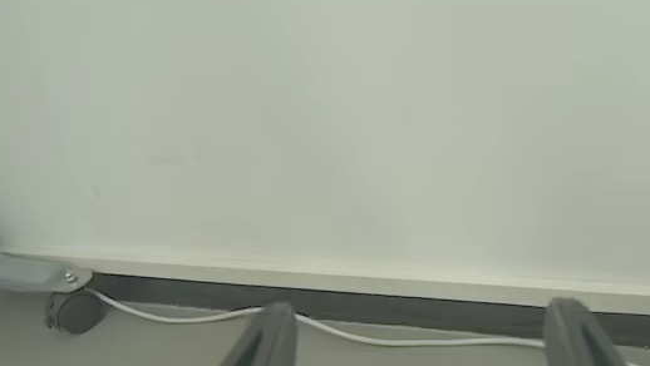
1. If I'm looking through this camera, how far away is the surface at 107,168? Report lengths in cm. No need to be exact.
77 centimetres
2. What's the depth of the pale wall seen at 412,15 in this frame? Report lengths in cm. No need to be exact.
51 centimetres
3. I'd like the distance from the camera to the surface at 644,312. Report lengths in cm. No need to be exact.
55 centimetres
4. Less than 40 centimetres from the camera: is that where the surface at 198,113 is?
no
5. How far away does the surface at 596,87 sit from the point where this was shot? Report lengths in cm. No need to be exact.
48 centimetres
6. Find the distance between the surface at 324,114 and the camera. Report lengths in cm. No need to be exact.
60 centimetres
